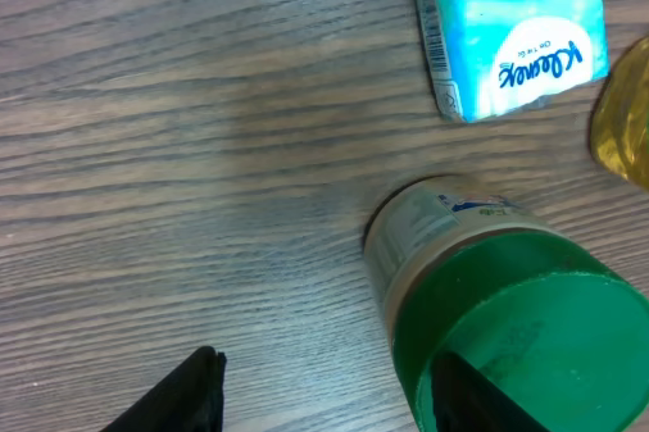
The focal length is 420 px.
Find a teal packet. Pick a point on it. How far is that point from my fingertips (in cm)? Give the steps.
Where the fingertips would meet: pixel (339, 371), depth ≈ 9.5 cm
Teal packet: pixel (516, 46), depth ≈ 13.0 cm
Ahead = object depth - fingertip depth = 13.0 - 9.5 = 3.5 cm
Right of the fingertips ≈ 5.6 cm
Down from the fingertips ≈ -8.9 cm
Total distance = sqrt(ahead^2 + right^2 + down^2) = sqrt(3.5^2 + 5.6^2 + (-8.9)^2) = 11.1 cm
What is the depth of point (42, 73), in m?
0.141
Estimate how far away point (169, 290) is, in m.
0.175
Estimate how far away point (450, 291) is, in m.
0.104
